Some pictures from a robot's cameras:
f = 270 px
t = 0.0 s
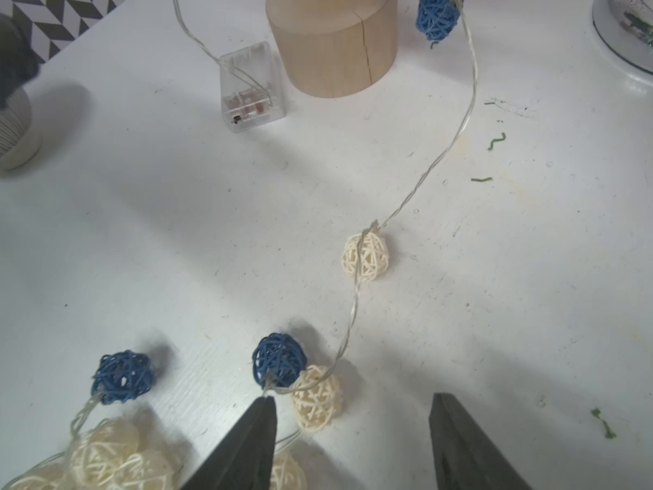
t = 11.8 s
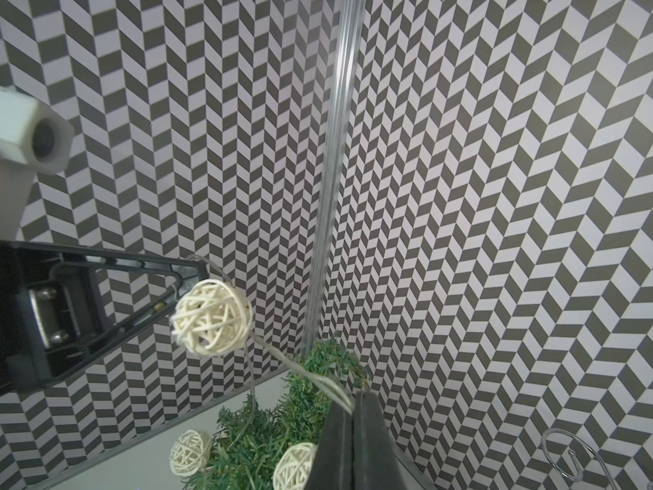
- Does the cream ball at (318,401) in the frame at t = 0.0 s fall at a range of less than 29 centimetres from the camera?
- Yes.
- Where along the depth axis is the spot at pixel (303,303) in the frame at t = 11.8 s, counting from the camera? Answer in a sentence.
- The estimated depth of the spot at pixel (303,303) in the frame at t = 11.8 s from the camera is 75.5 centimetres.
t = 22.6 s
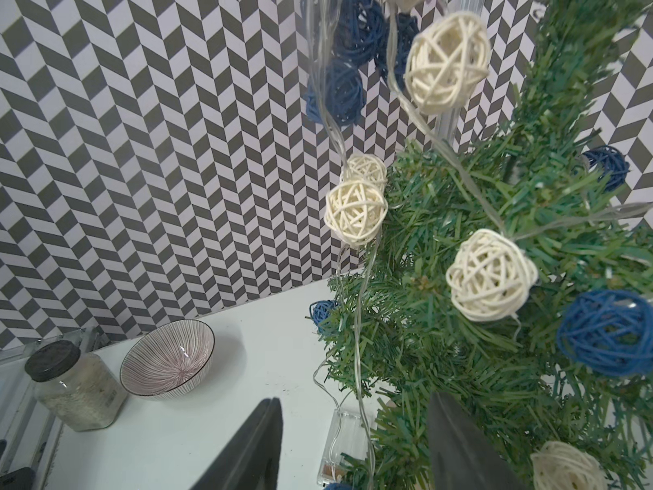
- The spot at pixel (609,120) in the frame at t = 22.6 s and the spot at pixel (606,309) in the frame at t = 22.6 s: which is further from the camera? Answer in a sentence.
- Comparing the spot at pixel (606,309) in the frame at t = 22.6 s and the spot at pixel (609,120) in the frame at t = 22.6 s, the more distant object is the spot at pixel (609,120) in the frame at t = 22.6 s.
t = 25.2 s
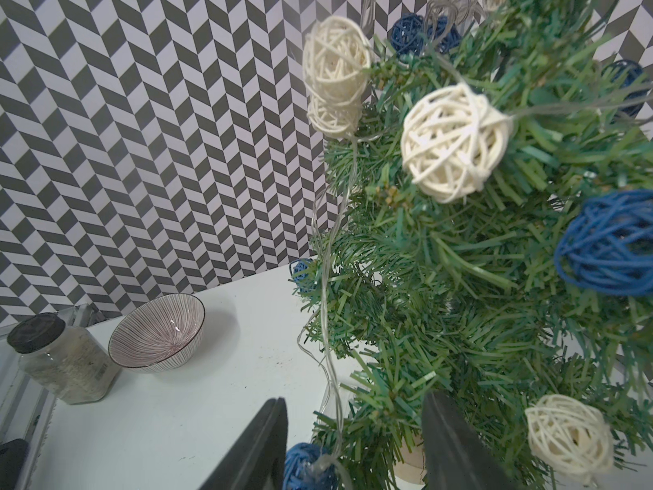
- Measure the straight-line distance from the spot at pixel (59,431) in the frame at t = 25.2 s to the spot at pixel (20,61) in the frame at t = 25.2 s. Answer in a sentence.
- Taking depth into account, the spot at pixel (59,431) in the frame at t = 25.2 s and the spot at pixel (20,61) in the frame at t = 25.2 s are 40.1 centimetres apart.
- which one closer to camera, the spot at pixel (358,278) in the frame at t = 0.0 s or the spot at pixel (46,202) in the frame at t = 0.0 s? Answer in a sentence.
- Comparing the spot at pixel (358,278) in the frame at t = 0.0 s with the spot at pixel (46,202) in the frame at t = 0.0 s, the nearer to the camera is the spot at pixel (358,278) in the frame at t = 0.0 s.
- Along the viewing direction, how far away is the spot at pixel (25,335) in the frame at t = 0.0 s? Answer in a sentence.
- The spot at pixel (25,335) in the frame at t = 0.0 s has a depth from the camera of 20.5 centimetres.
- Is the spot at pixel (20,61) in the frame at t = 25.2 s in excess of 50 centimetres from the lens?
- No.
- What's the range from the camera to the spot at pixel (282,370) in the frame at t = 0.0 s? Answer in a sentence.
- Measured from the camera, the spot at pixel (282,370) in the frame at t = 0.0 s is 15.7 centimetres away.
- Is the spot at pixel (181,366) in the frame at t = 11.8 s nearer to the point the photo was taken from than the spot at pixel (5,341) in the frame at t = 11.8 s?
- No.
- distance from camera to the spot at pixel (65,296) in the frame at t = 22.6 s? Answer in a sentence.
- Looking through the camera, the spot at pixel (65,296) in the frame at t = 22.6 s is about 42.5 centimetres away.
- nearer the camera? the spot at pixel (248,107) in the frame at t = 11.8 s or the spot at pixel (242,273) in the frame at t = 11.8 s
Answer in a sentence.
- Between the spot at pixel (248,107) in the frame at t = 11.8 s and the spot at pixel (242,273) in the frame at t = 11.8 s, the one that comes first in depth is the spot at pixel (248,107) in the frame at t = 11.8 s.
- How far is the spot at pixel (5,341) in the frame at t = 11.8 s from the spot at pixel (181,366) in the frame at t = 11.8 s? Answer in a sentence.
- The 3D distance between the spot at pixel (5,341) in the frame at t = 11.8 s and the spot at pixel (181,366) in the frame at t = 11.8 s comes to 50.9 centimetres.
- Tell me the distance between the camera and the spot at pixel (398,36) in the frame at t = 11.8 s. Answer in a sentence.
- The z-distance from the camera to the spot at pixel (398,36) in the frame at t = 11.8 s is 48.5 centimetres.
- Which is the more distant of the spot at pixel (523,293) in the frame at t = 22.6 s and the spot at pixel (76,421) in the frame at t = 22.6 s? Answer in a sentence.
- Of the pair the spot at pixel (523,293) in the frame at t = 22.6 s and the spot at pixel (76,421) in the frame at t = 22.6 s, the one farther out is the spot at pixel (76,421) in the frame at t = 22.6 s.
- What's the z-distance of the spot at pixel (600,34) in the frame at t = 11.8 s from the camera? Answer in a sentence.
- Looking through the camera, the spot at pixel (600,34) in the frame at t = 11.8 s is about 30.8 centimetres away.
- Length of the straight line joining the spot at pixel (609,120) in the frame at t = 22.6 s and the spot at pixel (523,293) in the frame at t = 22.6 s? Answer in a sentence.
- Taking depth into account, the spot at pixel (609,120) in the frame at t = 22.6 s and the spot at pixel (523,293) in the frame at t = 22.6 s are 42.8 centimetres apart.
